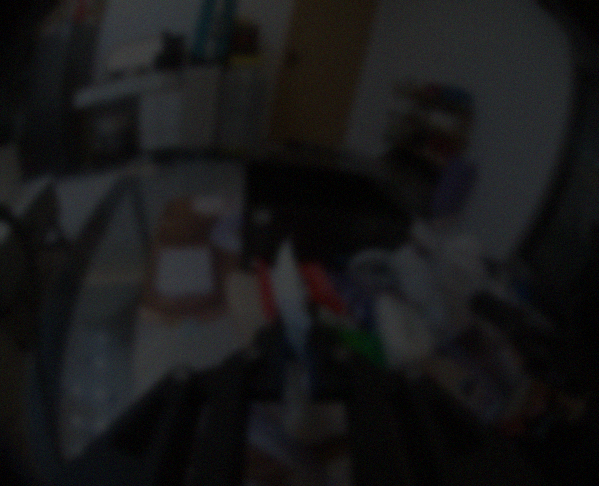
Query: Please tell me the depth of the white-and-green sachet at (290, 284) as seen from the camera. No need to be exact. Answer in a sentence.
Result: Its depth is about 115 mm.
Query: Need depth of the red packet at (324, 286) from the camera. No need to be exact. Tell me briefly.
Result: 192 mm, roughly.
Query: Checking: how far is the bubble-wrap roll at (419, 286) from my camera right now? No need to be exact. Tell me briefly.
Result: 183 mm, roughly.
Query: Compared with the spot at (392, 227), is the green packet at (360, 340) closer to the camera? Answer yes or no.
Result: yes
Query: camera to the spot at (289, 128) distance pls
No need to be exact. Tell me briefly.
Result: Looks like 2241 mm.
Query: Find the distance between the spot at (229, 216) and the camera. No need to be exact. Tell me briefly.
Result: Looks like 287 mm.
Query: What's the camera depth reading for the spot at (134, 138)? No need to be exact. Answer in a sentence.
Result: The camera is 1413 mm from the spot at (134, 138).
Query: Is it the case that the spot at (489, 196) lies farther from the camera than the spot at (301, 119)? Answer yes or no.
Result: no
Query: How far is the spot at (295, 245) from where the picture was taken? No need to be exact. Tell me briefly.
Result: 200 mm.
